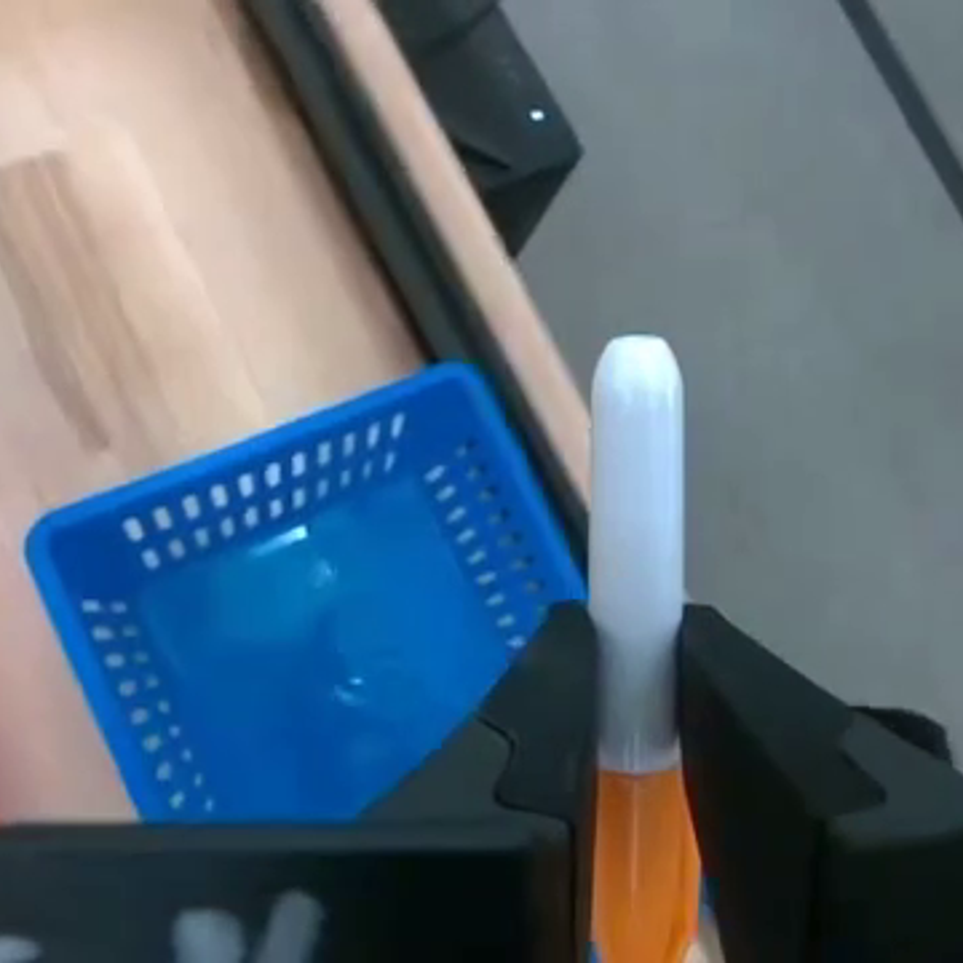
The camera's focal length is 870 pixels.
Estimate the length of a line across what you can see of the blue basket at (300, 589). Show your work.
True span ≈ 11.4 cm
Opposite edges: (91, 705), (557, 530)
Span in pixels = sqrt((557 - 91)^2 + (705 - 530)^2) = 498 px
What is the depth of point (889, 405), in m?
1.444
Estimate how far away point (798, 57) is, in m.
1.562
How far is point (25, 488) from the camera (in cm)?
23.8
